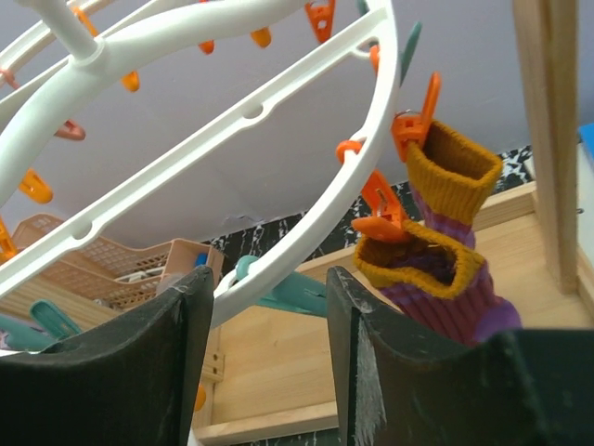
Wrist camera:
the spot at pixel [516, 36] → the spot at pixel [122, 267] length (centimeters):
87.6
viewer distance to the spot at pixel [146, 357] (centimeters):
7.6
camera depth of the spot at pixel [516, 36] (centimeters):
24.7
